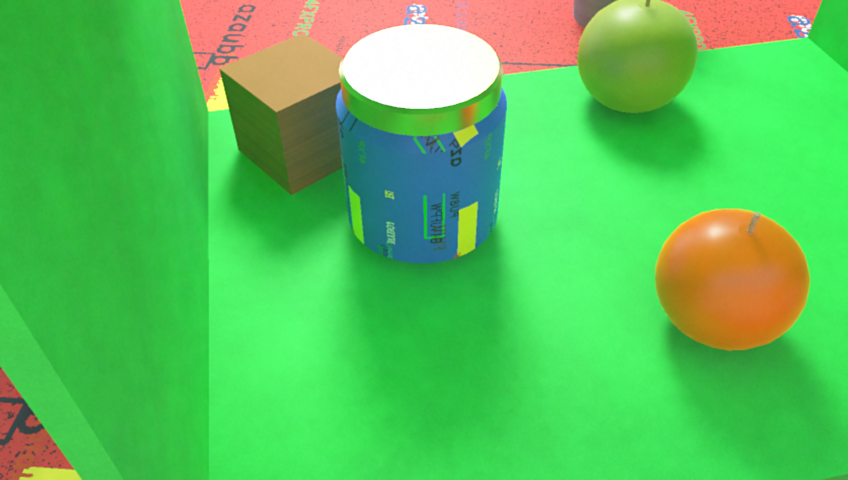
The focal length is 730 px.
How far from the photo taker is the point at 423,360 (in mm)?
331

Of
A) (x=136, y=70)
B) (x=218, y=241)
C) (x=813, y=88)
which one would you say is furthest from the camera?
(x=813, y=88)

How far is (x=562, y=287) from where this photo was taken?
36.1cm

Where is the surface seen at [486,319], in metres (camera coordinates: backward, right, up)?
(-0.347, 0.030, -0.038)

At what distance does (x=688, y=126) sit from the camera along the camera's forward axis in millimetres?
455

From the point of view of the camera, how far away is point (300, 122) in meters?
0.387

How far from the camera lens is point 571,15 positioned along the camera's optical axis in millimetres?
575

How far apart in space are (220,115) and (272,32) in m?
0.123

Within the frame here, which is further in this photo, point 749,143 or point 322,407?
point 749,143

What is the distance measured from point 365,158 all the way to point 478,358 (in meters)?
0.105

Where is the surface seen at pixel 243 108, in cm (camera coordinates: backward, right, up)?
(-40.3, -10.0, 7.3)

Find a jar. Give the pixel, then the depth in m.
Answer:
[421, 141], 0.316 m

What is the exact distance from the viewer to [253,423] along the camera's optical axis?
308 mm

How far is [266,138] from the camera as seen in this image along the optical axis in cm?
39.9

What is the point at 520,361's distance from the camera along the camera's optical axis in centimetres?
33.0

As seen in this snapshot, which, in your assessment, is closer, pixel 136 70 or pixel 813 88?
pixel 136 70

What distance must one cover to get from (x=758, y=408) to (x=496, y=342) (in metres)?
0.115

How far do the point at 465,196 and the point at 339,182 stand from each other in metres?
0.105
